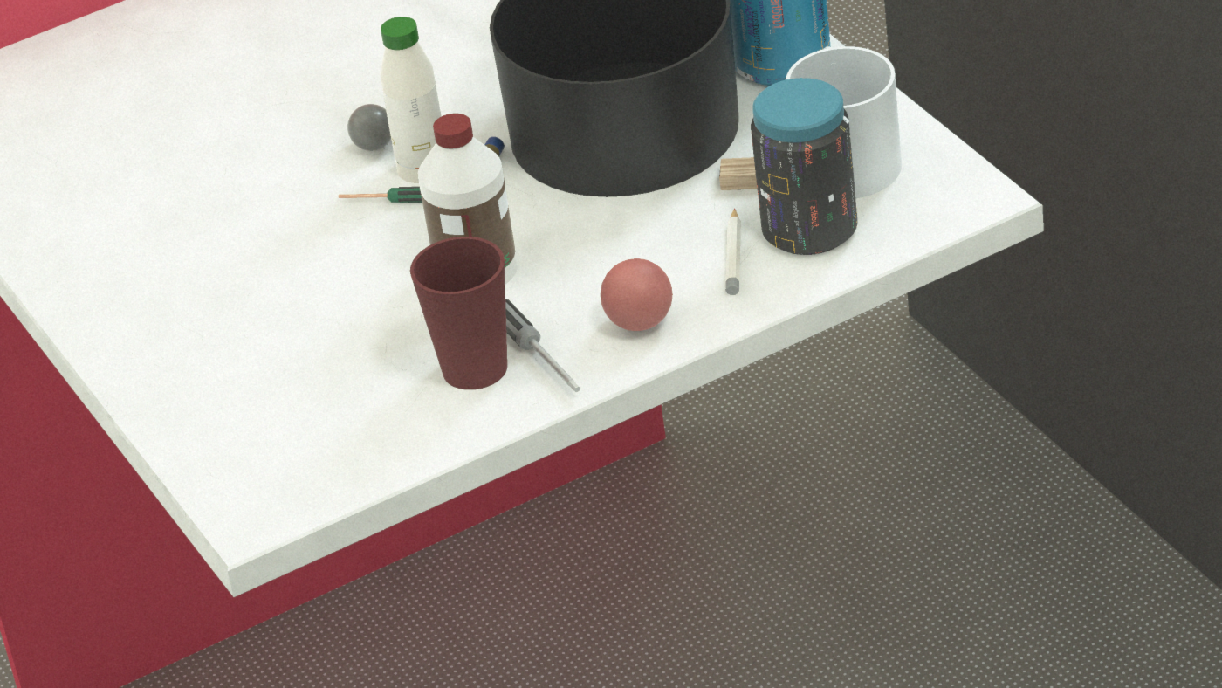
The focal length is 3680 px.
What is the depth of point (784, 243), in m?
2.933
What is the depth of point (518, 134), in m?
3.053
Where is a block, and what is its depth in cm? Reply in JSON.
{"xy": [738, 174], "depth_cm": 301.3}
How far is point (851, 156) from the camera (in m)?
2.914
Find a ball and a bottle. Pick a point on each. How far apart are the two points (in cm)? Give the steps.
Ball: at (369, 127), depth ≈ 309.7 cm
Bottle: at (408, 95), depth ≈ 302.4 cm
Difference in the image plane ≈ 4.3 cm
Depth difference = 309.7 - 302.4 = 7.3 cm
Total distance = √(difference in the image plane² + depth difference²) = √(4.3² + 7.3²) = 8.5 cm
